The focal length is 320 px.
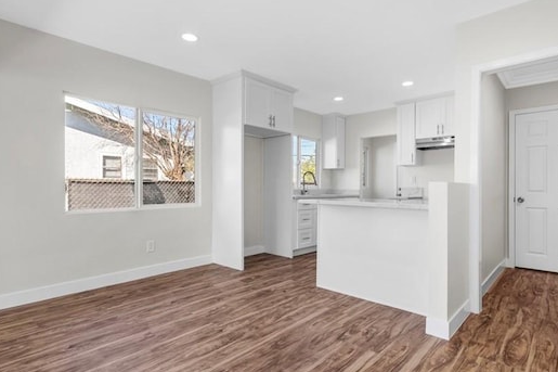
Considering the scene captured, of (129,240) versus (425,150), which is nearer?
(129,240)

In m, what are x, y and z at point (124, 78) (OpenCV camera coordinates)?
(-1.78, -1.23, 3.78)

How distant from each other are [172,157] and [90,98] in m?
1.14

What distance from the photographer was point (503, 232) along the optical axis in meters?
4.26

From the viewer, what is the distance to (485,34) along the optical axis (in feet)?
8.91

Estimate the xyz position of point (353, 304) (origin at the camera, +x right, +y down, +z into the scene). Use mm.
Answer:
(711, 1122, 3016)

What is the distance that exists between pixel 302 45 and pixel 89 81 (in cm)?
230

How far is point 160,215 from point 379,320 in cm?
284

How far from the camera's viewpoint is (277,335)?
239 cm

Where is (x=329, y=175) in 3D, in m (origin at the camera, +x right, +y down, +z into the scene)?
(1.08, -0.22, 6.77)

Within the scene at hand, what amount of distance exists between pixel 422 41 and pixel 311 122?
3.25 metres

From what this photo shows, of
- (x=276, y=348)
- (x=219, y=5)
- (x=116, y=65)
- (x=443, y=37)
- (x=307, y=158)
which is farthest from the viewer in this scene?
(x=307, y=158)

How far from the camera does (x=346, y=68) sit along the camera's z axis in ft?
13.3

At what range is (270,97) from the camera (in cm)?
456

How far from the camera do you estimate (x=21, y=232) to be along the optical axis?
305cm

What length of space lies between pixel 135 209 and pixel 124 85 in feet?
4.75

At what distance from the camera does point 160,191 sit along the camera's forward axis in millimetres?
4163

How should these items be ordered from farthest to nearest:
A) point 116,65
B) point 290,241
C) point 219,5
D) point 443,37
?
1. point 290,241
2. point 116,65
3. point 443,37
4. point 219,5

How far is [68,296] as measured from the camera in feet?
10.7

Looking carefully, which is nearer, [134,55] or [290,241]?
[134,55]

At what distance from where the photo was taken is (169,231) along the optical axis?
13.6 ft

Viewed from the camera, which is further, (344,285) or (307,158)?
(307,158)

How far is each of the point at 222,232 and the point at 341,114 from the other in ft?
11.7
